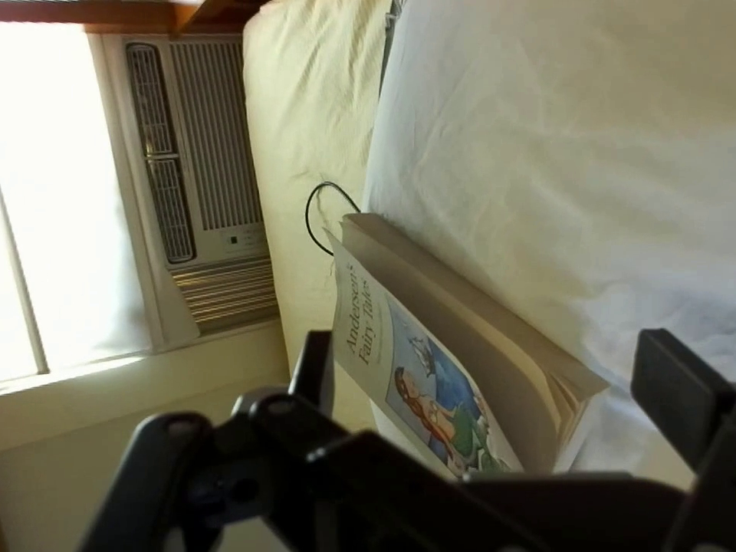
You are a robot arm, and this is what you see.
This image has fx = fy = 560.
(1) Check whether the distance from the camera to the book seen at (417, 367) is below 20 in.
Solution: Yes.
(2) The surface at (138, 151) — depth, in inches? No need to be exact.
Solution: ~44 in.
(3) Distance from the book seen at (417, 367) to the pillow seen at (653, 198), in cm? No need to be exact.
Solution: ~18 cm.
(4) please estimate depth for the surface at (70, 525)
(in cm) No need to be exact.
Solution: ~116 cm.
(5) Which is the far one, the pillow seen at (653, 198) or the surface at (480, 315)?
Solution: The surface at (480, 315).
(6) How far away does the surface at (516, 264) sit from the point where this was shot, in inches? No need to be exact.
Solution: ~11 in.
